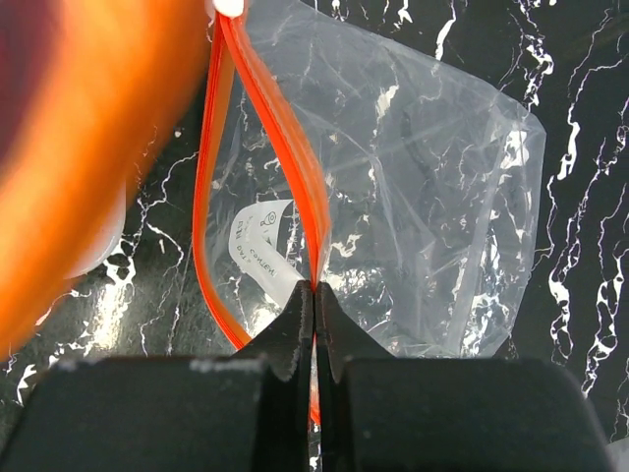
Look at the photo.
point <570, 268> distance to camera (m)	0.357
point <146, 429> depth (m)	0.031
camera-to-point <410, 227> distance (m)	0.333
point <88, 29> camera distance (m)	0.102
